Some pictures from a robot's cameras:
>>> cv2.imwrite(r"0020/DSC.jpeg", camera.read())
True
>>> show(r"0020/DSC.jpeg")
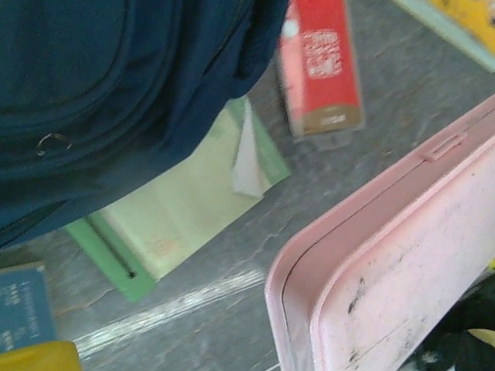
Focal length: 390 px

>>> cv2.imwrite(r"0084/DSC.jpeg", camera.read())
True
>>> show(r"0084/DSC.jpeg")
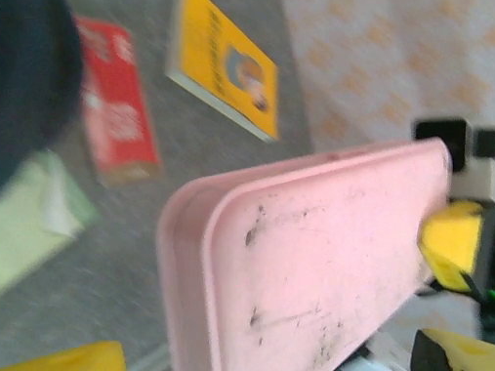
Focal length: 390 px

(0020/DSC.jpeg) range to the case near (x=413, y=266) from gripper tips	3.0 inches
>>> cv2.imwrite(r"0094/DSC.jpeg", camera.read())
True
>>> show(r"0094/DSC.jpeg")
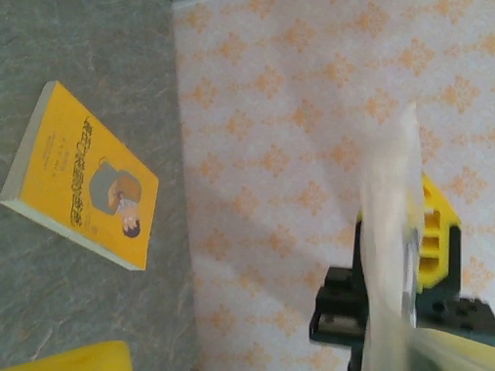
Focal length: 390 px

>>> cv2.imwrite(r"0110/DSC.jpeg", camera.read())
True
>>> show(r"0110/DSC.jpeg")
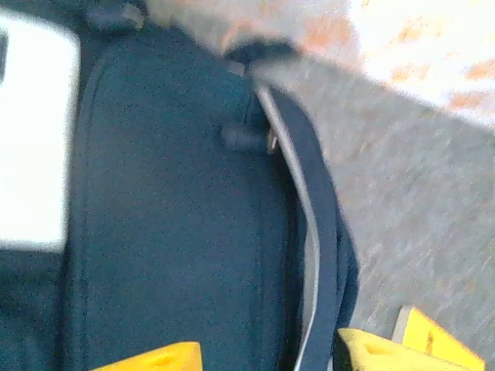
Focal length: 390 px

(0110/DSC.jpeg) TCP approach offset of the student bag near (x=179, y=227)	3.9 inches
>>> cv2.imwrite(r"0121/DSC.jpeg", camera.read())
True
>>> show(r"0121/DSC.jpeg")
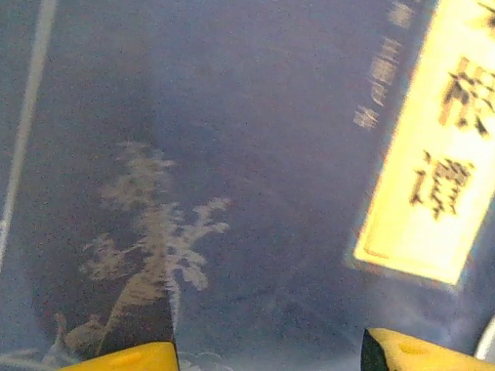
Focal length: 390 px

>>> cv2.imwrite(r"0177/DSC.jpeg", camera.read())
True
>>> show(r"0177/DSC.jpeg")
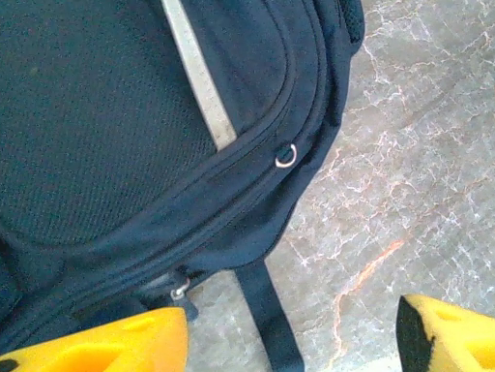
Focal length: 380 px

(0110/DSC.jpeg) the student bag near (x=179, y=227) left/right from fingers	1.7 inches left
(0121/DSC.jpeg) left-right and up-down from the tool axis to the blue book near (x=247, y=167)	0.2 inches left, 1.7 inches up
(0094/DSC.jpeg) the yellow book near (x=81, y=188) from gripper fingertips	15.1 inches
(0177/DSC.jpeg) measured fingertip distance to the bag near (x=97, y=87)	6.7 inches
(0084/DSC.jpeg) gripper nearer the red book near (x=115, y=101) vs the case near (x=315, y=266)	the case
